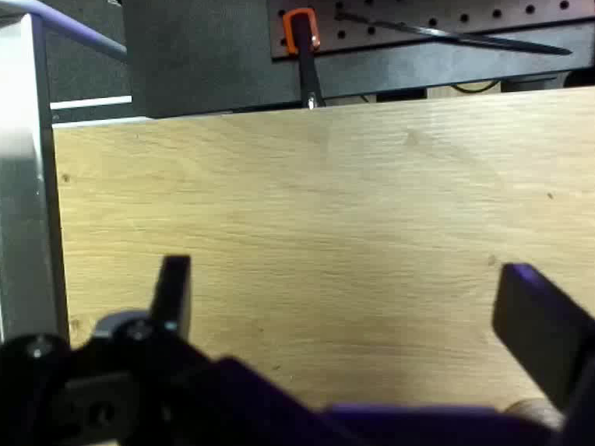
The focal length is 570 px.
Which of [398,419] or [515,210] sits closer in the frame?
[398,419]

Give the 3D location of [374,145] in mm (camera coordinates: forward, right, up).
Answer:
(422, 54, 56)

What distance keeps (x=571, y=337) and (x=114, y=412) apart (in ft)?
0.328

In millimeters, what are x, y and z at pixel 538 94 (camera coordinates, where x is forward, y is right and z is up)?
(411, 160, 87)

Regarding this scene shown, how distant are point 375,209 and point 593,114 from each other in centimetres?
15.2

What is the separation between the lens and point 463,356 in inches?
16.88

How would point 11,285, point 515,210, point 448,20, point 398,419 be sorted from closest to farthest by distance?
point 398,419
point 515,210
point 11,285
point 448,20

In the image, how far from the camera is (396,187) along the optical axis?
423mm

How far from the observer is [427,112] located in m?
0.417

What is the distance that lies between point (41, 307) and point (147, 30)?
0.288m

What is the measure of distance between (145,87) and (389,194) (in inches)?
11.03

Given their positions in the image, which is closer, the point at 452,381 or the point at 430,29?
the point at 452,381

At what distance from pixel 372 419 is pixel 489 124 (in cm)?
35.3

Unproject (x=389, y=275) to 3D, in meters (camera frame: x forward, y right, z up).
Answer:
(0.428, 0.066, -0.038)

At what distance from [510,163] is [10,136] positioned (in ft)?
1.285

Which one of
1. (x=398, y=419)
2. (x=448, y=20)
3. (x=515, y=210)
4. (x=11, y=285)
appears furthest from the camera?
(x=448, y=20)

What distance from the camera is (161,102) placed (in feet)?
1.828

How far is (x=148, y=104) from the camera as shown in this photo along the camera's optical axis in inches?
21.97

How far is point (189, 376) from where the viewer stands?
0.094 metres

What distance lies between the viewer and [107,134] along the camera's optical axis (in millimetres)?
438

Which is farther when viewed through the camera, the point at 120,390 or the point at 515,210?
the point at 515,210

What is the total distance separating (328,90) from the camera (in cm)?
55.1

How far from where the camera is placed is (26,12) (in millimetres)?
457
